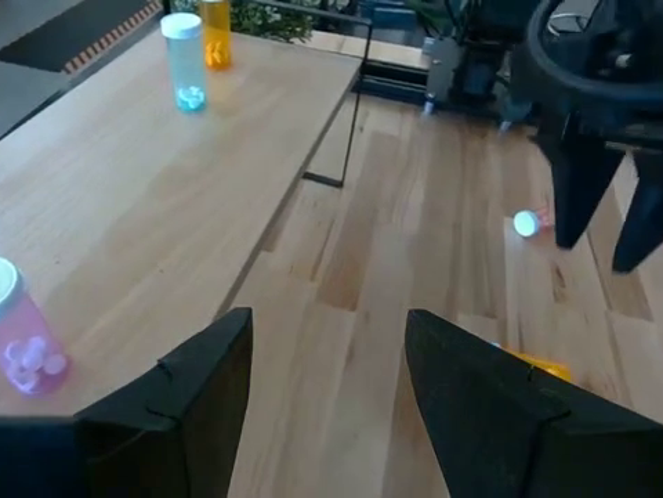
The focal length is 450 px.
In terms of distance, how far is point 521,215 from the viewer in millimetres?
497

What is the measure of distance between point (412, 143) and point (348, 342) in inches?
12.64

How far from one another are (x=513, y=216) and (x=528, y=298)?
4.57 inches

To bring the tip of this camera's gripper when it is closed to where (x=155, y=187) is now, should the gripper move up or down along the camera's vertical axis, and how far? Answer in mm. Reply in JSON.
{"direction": "up", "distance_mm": 58}

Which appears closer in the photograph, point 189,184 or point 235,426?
point 235,426

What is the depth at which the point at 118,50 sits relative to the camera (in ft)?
8.03

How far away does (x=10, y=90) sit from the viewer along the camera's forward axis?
2.09m

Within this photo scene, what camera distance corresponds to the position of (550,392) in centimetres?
6.9

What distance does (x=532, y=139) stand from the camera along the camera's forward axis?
63.5cm

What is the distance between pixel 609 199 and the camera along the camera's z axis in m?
0.56

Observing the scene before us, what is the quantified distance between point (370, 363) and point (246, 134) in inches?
8.20

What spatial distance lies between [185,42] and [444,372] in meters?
0.28

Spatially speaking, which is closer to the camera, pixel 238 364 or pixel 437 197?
pixel 238 364

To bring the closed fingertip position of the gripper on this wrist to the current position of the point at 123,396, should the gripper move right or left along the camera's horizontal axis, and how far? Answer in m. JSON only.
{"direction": "left", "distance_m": 0.031}

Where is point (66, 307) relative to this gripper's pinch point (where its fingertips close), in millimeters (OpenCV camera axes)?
(-130, 9, 97)

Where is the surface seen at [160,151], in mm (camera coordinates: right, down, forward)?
(-116, -66, 296)

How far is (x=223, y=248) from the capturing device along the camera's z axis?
244mm

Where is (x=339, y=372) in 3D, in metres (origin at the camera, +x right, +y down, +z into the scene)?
(0.006, 0.101, 0.367)

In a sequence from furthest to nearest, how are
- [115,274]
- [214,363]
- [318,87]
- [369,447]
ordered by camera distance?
[318,87] → [369,447] → [115,274] → [214,363]

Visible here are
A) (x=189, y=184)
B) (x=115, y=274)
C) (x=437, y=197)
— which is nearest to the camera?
(x=115, y=274)

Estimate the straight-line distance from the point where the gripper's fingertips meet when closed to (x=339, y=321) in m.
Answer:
0.29

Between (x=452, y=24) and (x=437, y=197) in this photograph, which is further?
(x=452, y=24)

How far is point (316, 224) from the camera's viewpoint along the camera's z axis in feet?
1.58

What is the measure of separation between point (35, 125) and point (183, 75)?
0.11 meters

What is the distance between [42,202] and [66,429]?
0.884 ft

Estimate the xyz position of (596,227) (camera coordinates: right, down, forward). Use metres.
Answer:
(0.294, -0.024, 0.520)

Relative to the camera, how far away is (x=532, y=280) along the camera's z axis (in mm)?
457
